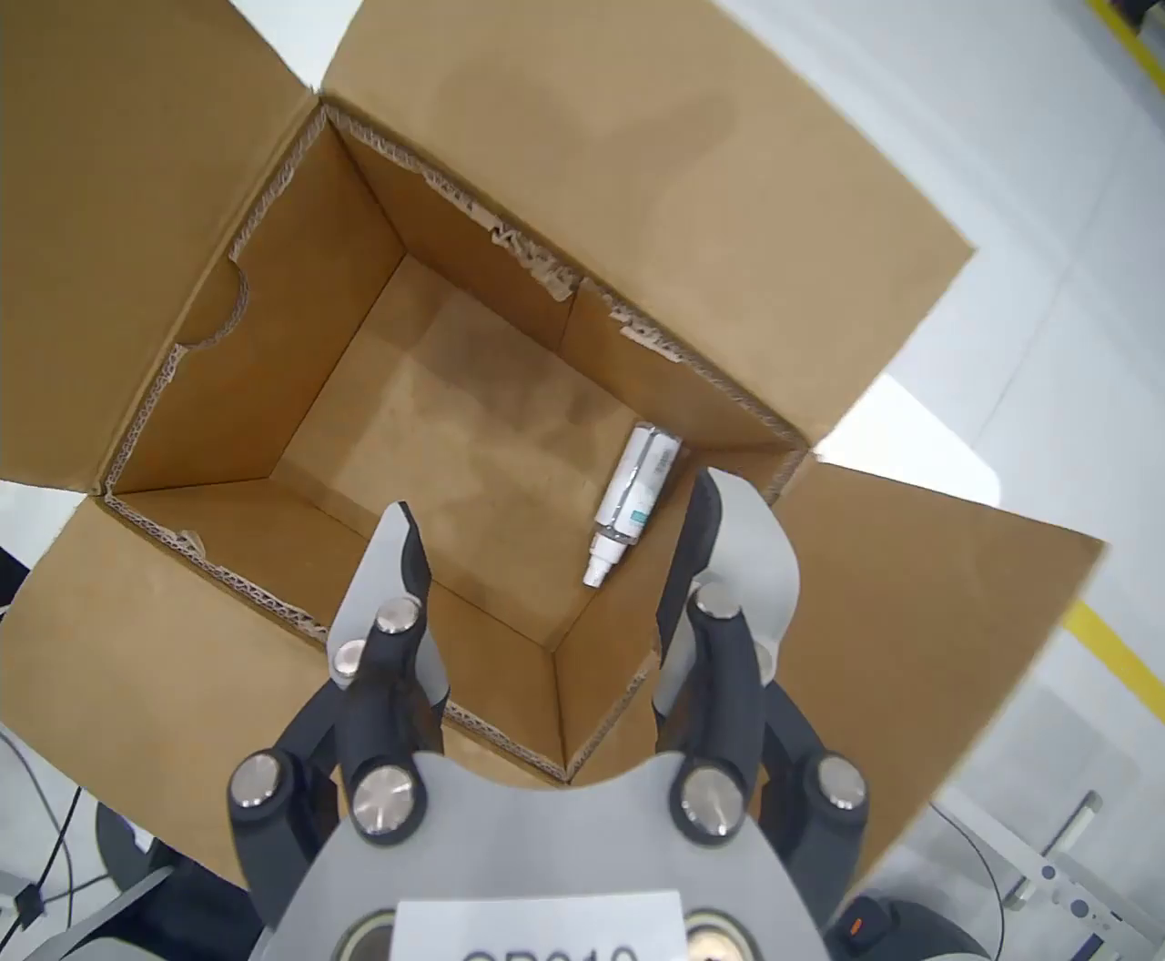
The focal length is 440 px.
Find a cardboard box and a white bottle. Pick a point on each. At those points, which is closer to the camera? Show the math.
Cardboard box: pixel (280, 311), depth ≈ 26.6 cm
White bottle: pixel (649, 455), depth ≈ 35.1 cm
Compare the depths: 26.6 < 35.1
Closer to the camera: cardboard box
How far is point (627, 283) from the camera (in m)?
0.218
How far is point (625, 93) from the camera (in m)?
0.195
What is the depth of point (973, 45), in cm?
106.0
